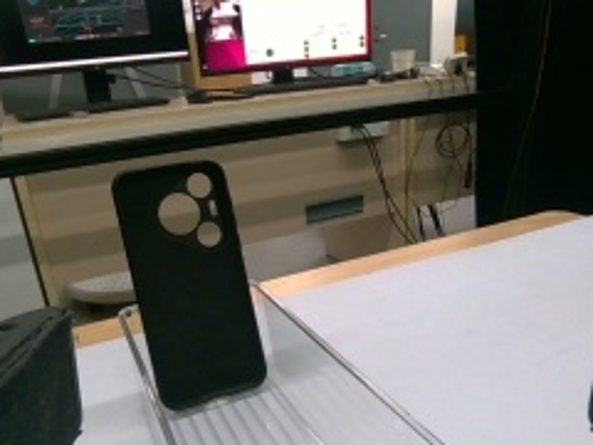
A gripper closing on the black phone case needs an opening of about 7.6 cm.
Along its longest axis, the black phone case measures 16.3 cm.
